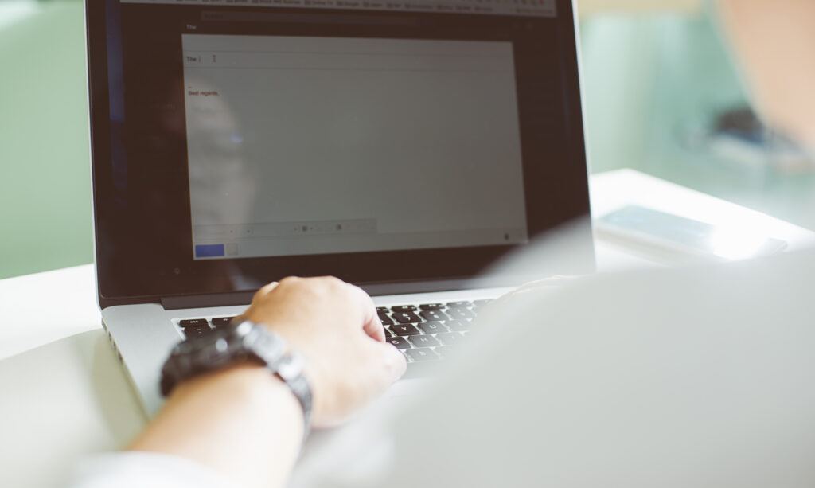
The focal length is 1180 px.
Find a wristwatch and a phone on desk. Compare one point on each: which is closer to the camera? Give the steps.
Wristwatch: at (238, 353), depth: about 58.9 cm
Phone on desk: at (686, 235), depth: about 99.5 cm
Comparison: 58.9 < 99.5
Closer to the camera: wristwatch
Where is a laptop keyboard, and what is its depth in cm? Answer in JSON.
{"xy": [400, 329], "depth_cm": 76.5}
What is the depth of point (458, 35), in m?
0.870
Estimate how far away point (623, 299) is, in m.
0.466
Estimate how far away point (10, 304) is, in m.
0.830
